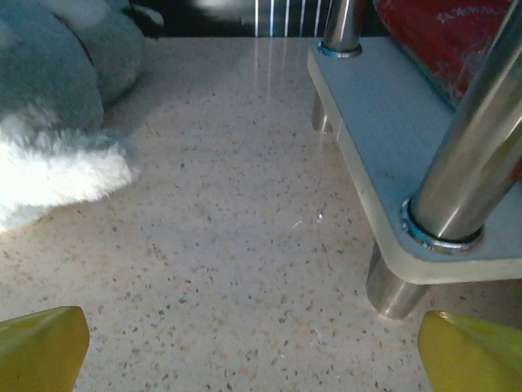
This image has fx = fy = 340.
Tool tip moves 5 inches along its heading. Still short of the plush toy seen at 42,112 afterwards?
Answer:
No.
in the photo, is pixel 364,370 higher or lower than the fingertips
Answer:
Lower.
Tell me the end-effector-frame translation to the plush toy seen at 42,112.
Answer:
Left by 11.0 centimetres, then up by 3.8 centimetres, then forward by 10.6 centimetres.
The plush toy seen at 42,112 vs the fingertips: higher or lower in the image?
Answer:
Higher.
